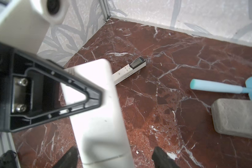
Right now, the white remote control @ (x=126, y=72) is 29 cm from the gripper tips.
